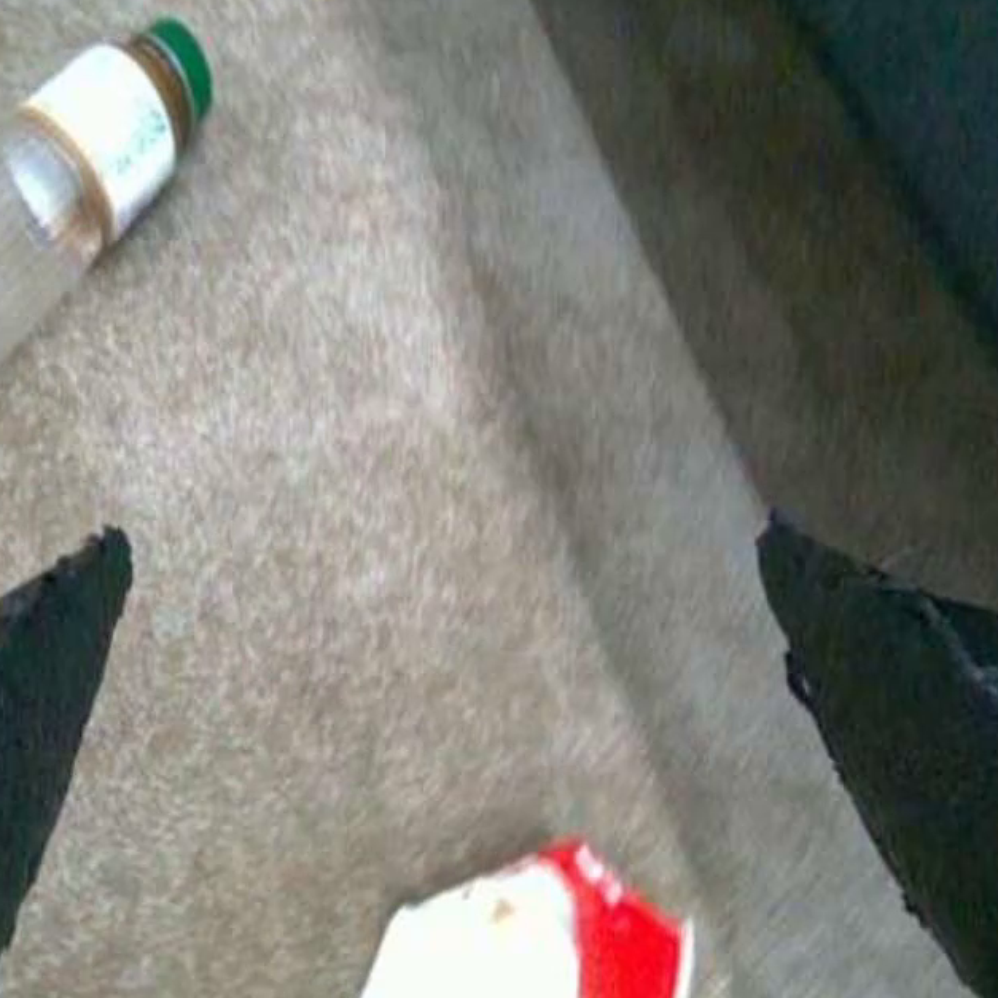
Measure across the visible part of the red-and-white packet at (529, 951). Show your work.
True span ≈ 12.5 cm
Edge pixels: (379, 951), (691, 951)
Span in pixels = 691 - 379 = 312 px
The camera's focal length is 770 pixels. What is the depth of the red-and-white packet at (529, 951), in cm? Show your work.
Depth = focal length × true span / span in pixels = 770 × 12.5 / 312 = 30.8 cm
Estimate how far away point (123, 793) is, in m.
0.284
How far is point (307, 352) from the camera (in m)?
0.386
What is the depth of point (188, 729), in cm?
30.0
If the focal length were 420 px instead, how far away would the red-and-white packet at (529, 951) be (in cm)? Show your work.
Depth = focal length × true span / span in pixels = 420 × 12.5 / 312 = 16.8 cm
